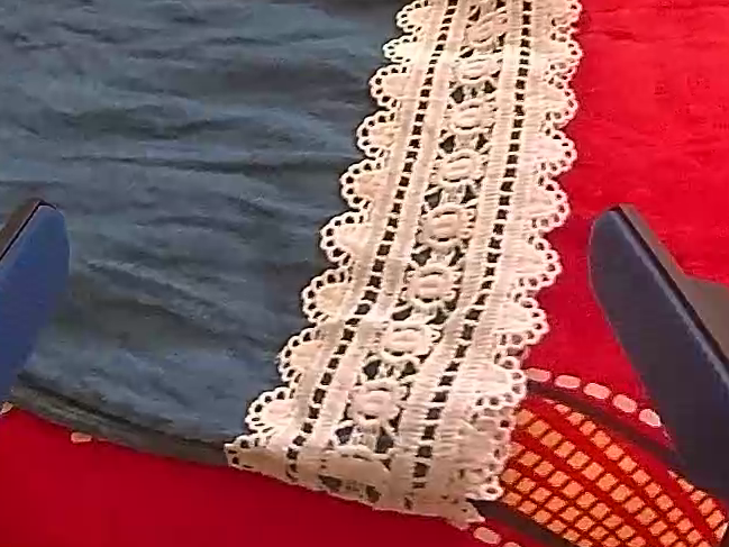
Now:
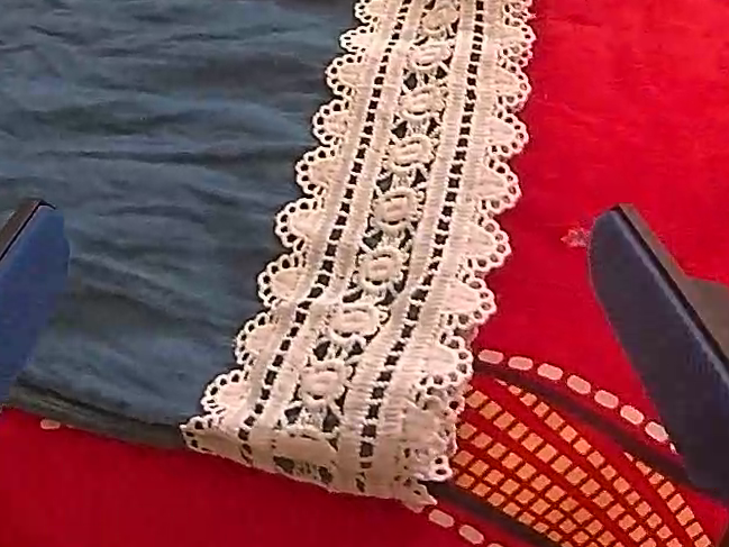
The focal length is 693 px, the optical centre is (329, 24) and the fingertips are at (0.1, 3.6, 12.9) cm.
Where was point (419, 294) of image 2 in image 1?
[472, 314]
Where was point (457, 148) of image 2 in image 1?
[507, 165]
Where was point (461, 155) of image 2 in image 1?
[511, 172]
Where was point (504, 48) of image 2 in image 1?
[551, 64]
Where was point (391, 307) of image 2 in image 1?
[443, 326]
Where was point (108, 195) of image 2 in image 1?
[142, 204]
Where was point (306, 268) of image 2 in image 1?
[352, 284]
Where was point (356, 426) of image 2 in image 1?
[411, 447]
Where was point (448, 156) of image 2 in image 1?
[498, 173]
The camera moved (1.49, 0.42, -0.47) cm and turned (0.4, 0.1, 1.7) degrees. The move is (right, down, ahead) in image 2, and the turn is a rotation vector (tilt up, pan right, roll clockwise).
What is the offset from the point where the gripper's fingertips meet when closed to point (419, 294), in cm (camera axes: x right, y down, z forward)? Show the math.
Match in image 1: (472, 314)
Lens distortion: too large to triangulate
Depth ≈ 16.3 cm
Right of the camera ≈ 2.3 cm
Down from the camera ≈ 6.8 cm
Offset = (right, down, depth) - fingertips = (2.3, 6.8, 16.3) - (0.1, 3.6, 12.9) = (2.2, 3.2, 3.4) cm
Is that point where the fingertips would close? no
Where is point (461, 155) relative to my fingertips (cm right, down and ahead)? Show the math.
Match in image 1: (511, 172)
Lens distortion: too large to triangulate
Depth ≈ 19.7 cm
Right of the camera = (x - centre x) · depth / focal length = (461 - 329) · 19.7 / 693 = 3.8 cm
Down from the camera = (y - centre y) · depth / focal length = (155 - 24) · 19.7 / 693 = 3.7 cm
Offset = (right, down, depth) - fingertips = (3.8, 3.7, 19.7) - (0.1, 3.6, 12.9) = (3.7, 0.1, 6.8) cm
Is that point where the fingertips would close? no
